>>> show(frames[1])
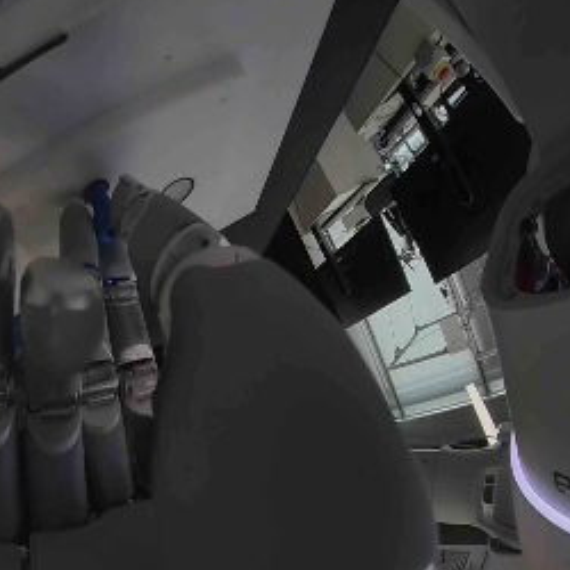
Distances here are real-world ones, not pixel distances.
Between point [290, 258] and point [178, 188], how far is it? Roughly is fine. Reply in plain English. Best guess: 53 inches.
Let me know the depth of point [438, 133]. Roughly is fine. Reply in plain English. 36 inches, roughly.
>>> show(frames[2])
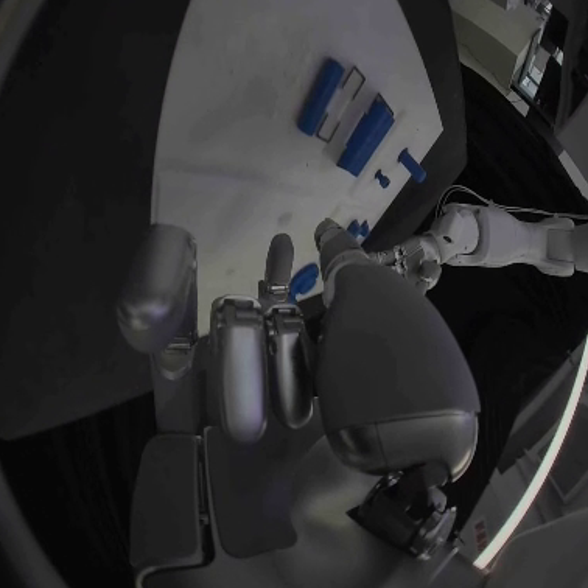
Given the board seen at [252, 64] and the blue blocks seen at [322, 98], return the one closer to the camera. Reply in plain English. Looks like the board.
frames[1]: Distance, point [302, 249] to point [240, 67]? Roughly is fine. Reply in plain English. Looks like 55 inches.
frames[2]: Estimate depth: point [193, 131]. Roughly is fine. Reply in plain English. 4 inches, roughly.
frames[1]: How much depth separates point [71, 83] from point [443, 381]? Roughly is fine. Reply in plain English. 139 inches more distance.
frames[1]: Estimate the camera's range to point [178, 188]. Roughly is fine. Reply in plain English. Close to 6 inches.
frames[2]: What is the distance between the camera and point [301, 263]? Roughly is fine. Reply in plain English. It's 13 inches away.
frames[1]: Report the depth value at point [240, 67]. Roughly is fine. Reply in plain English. Depth: 5 inches.
